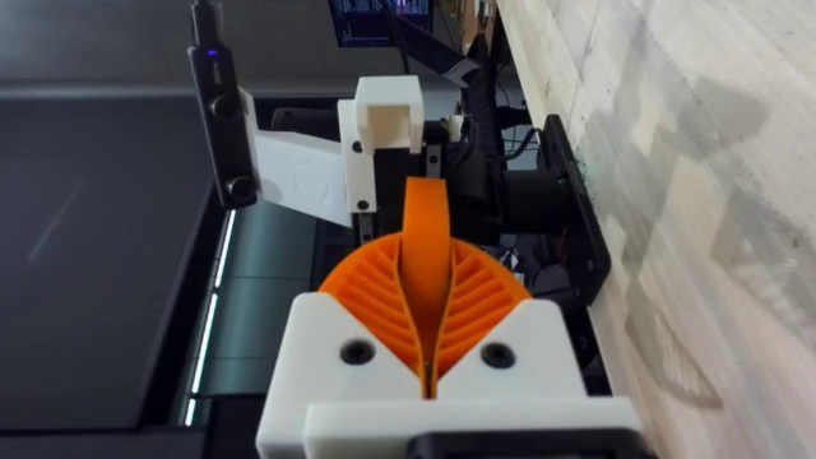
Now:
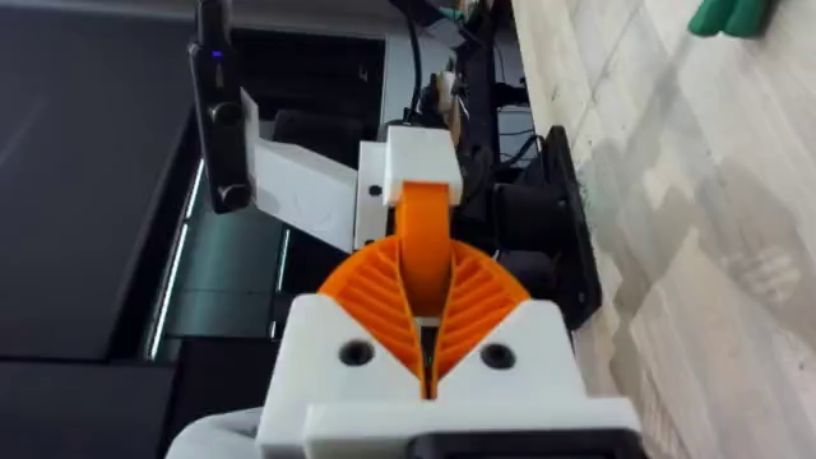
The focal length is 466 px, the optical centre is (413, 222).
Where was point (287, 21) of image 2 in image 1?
[302, 89]
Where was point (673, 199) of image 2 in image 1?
[660, 136]
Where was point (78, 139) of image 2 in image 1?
[112, 214]
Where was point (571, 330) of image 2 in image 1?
[587, 306]
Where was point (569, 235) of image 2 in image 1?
[572, 209]
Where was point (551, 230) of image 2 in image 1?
[554, 206]
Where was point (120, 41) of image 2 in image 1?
[150, 121]
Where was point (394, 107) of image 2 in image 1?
hidden
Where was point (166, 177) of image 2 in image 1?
[194, 243]
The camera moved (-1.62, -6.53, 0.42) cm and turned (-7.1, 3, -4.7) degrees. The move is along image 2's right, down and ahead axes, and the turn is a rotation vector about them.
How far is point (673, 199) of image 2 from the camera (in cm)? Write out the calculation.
Same point in image 1: (660, 136)
Lens distortion: small
With the camera's turn undone = (660, 136) rotated by (7.1, -3, 4.7) degrees = (644, 98)
Parallax in y = 98 − 199 = -101 px
Pixels from centre = 98 − 222 = -124 px
Depth = (focal length × move down − pixels from centre × move ahead) ÷ parallax = (466 × (-6.53) − (-124) × 0.42) ÷ (-101) = (-3042.98 − (-52.08)) ÷ (-101) = -2990.9 ÷ (-101) = 29.6 cm
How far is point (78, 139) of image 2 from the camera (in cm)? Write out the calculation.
Same point in image 1: (112, 214)
Lens distortion: small
With the camera's turn undone = (112, 214) rotated by (7.1, -3, 4.7) degrees = (76, 127)
Parallax in y = 127 − 139 = -12 px
Pixels from centre = 127 − 222 = -95 px
Depth = (focal length × move down − pixels from centre × move ahead) ÷ parallax = (466 × (-6.53) − (-95) × 0.42) ÷ (-12) = (-3042.98 − (-39.9)) ÷ (-12) = -3003.08 ÷ (-12) = 250.3 cm
